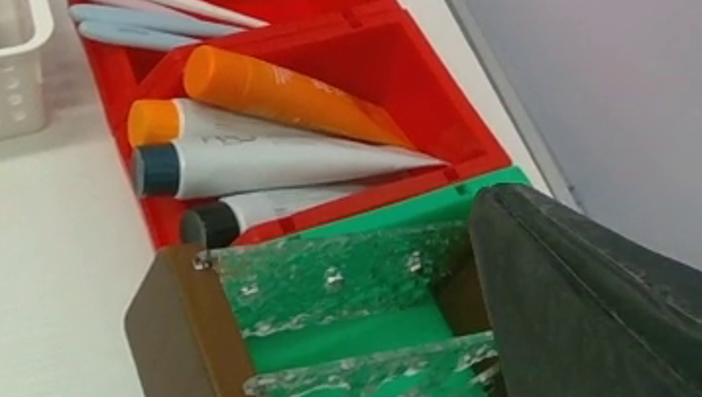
(1) What's the camera depth reading for point 697,291? Report lengths in inches.
Solution: 3.9
(2) whats closer to the camera point 545,384 or point 130,114
Solution: point 545,384
(3) i need the depth for point 685,107
Report lengths in inches.
Solution: 19.9
(4) How far from point 443,319 is point 685,107? Report lengths in inches.
Solution: 7.3
(5) Depth reading at point 697,12? Report lengths in inches.
Solution: 18.9
(6) Guess how far point 40,285 is from the lens. Report lengths in inches.
Solution: 17.6
(7) Tell me how far into the scene point 443,319 sits, measured from the camera. Report lengths in inches.
Solution: 18.6
